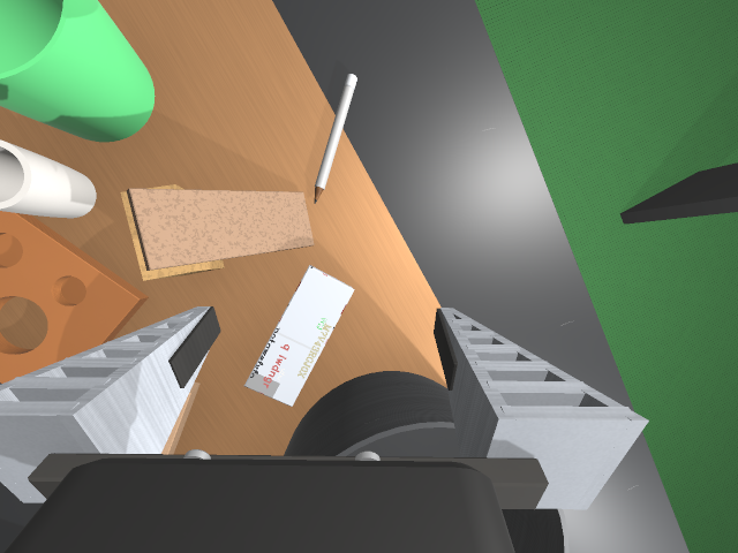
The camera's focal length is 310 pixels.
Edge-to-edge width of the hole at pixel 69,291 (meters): 0.022
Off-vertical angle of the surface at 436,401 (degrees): 1
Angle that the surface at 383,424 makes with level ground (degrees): 90
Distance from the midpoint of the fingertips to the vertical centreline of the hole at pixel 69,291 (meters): 0.179
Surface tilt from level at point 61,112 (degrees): 86
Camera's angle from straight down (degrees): 10
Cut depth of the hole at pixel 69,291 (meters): 0.009
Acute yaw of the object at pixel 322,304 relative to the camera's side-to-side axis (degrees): 61
